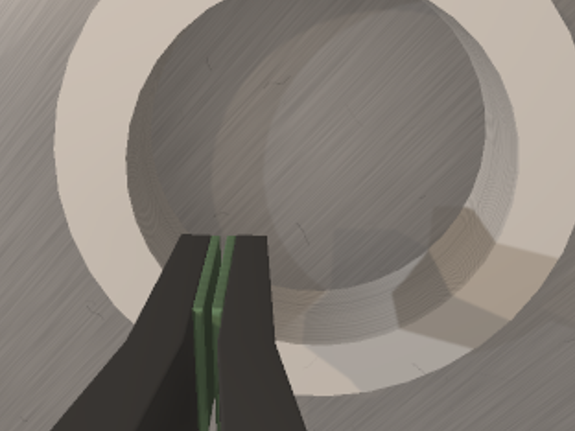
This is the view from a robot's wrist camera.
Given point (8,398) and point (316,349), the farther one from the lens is point (8,398).
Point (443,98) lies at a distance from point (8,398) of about 13.8cm.
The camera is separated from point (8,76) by 14.3cm.
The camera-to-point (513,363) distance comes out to 17.1cm.
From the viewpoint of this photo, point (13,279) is 16.3cm away.
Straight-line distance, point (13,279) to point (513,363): 13.1cm.
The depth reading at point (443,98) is 14.4cm.
